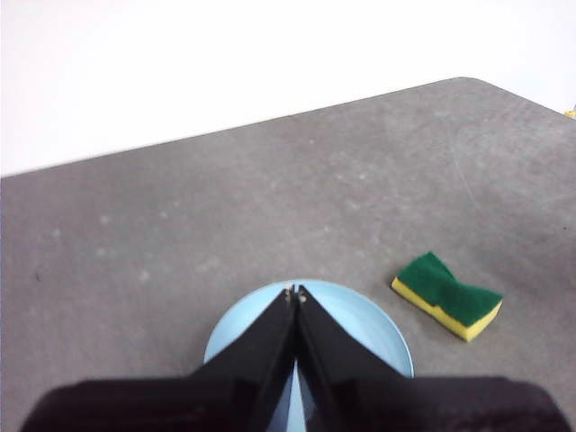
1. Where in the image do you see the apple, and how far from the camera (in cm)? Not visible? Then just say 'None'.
None
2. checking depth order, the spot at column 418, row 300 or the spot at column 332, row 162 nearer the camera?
spot at column 418, row 300
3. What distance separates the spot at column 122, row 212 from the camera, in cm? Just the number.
60.3
